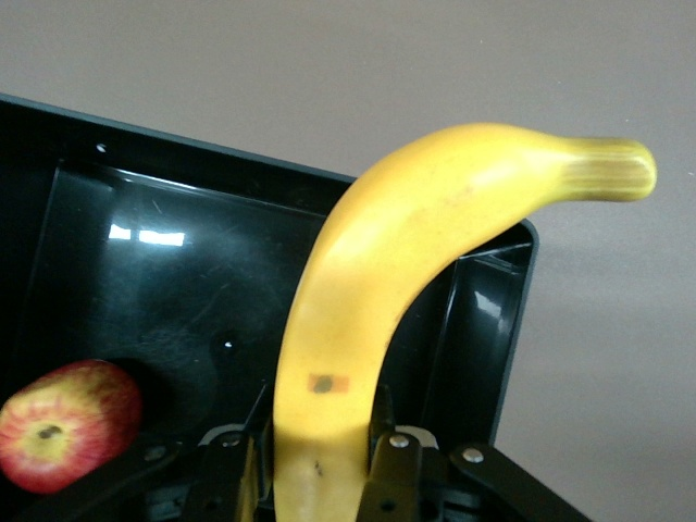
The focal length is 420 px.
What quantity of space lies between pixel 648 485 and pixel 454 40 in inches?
14.72

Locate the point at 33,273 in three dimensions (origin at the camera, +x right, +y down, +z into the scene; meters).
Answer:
(-0.226, 0.006, 0.296)

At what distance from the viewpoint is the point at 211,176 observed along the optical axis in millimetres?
271

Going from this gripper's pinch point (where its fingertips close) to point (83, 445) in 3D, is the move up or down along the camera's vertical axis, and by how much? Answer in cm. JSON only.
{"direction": "down", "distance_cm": 3.9}

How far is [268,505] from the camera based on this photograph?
0.17 m

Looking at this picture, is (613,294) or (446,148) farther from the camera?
(613,294)

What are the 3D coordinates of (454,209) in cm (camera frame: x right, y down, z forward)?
(2.9, -1.6, 11.9)

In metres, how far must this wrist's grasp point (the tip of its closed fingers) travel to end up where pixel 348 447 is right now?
0.04

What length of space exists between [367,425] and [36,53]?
350 millimetres

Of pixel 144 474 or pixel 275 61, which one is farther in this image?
pixel 275 61

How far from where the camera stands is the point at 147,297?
301mm

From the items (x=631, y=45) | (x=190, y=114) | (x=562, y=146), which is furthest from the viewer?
(x=631, y=45)

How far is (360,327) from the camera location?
125 mm

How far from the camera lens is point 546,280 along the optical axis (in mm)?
323

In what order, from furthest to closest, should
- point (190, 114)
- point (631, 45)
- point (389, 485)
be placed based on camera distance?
1. point (631, 45)
2. point (190, 114)
3. point (389, 485)

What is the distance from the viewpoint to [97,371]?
10.31 inches

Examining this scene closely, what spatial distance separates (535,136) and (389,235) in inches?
2.02

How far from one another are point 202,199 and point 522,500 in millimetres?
275

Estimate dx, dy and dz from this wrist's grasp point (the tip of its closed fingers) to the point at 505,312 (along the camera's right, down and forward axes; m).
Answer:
(0.095, -0.036, 0.067)

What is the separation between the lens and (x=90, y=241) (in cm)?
29.9

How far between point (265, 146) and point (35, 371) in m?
0.23

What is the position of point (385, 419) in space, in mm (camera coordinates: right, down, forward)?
(11, 49, 135)

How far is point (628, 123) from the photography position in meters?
0.33

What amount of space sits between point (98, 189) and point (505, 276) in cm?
28.3

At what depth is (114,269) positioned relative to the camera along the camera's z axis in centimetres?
30.0

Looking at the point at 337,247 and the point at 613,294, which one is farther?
the point at 613,294

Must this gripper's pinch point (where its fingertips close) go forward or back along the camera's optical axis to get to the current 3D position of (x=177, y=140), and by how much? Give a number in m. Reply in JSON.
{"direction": "forward", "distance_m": 0.043}
